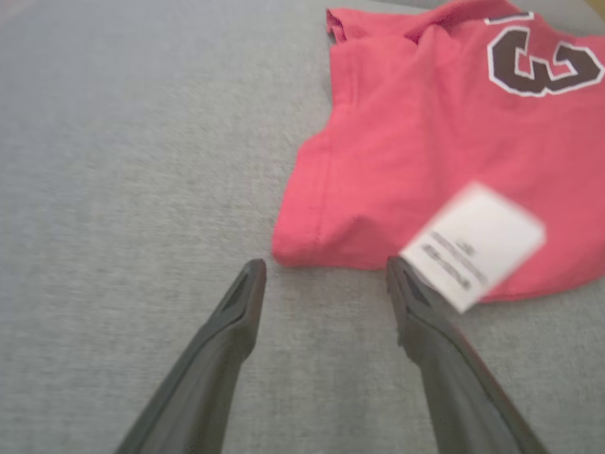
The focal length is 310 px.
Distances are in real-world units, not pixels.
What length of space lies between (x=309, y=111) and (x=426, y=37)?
0.089m

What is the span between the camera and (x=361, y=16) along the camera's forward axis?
0.249 m

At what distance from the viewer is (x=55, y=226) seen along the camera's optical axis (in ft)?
0.453

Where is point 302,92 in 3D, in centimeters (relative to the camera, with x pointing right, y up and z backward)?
(0.0, 8.5, -19.8)

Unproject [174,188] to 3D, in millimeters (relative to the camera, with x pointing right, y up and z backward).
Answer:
(-60, 18, -151)

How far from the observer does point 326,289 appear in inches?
5.09

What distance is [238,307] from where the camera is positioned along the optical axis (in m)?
0.082

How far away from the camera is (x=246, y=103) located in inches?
7.42

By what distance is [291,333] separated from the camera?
12.0 centimetres

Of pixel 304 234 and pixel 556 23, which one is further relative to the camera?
pixel 556 23

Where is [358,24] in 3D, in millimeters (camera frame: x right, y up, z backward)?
(43, 156, -239)

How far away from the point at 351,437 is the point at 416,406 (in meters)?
0.027

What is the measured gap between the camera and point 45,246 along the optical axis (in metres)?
0.133

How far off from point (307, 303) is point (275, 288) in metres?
0.015

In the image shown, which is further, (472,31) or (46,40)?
(46,40)

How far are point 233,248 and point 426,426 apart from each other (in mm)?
103

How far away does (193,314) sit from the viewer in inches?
4.79

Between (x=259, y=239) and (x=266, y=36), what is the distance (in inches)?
7.14

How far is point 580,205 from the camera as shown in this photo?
14.1 centimetres

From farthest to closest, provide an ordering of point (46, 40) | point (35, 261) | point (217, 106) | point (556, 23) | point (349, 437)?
point (556, 23), point (46, 40), point (217, 106), point (35, 261), point (349, 437)

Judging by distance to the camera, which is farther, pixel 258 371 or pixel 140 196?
pixel 140 196

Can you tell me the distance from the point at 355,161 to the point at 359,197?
0.022 meters

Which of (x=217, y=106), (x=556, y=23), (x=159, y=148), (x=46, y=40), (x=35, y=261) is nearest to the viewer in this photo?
(x=35, y=261)
